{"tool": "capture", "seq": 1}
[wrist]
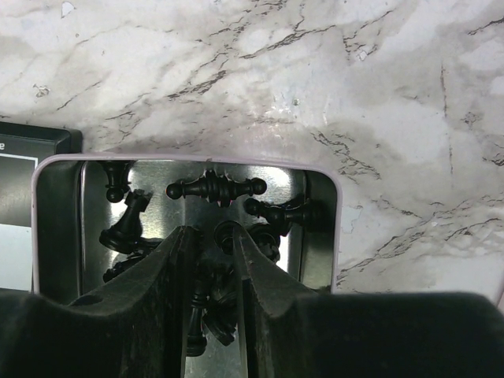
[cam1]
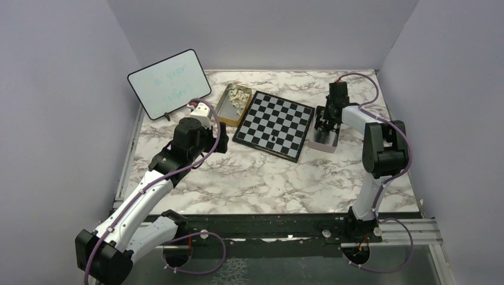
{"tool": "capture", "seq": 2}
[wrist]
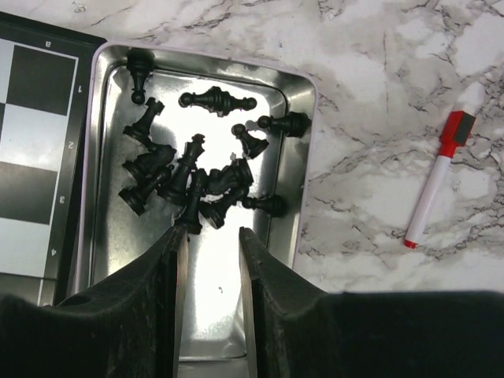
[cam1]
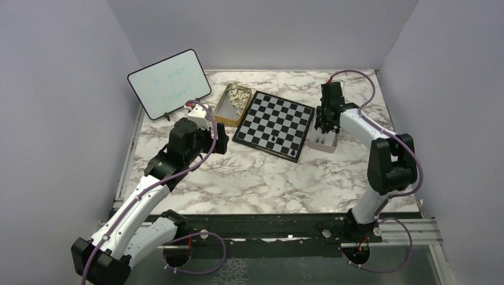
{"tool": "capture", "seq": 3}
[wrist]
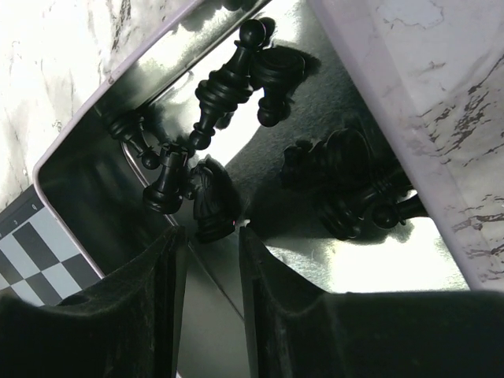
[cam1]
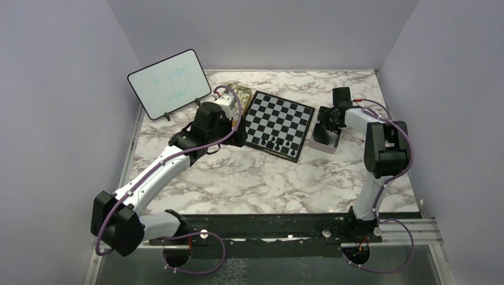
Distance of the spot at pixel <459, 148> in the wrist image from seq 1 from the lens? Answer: Its depth is about 18.5 cm.
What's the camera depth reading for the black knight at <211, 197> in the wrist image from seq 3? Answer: The depth is 14.0 cm.
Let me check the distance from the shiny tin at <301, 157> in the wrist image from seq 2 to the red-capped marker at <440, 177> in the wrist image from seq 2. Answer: My estimate is 11.6 cm.
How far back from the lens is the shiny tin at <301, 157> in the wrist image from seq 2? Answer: Roughly 21.4 cm from the viewpoint.
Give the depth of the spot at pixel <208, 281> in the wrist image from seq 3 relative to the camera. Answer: The spot at pixel <208, 281> in the wrist image from seq 3 sits about 17.4 cm away.
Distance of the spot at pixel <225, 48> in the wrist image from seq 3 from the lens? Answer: Estimated at 11.6 cm.
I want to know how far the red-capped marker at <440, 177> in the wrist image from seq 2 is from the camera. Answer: It's roughly 26.0 cm from the lens.
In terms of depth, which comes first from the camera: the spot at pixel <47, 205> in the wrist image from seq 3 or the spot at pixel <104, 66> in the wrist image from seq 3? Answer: The spot at pixel <47, 205> in the wrist image from seq 3 is nearer the lens.
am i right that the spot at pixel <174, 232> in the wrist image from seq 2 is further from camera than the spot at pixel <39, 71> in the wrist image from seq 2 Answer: nope
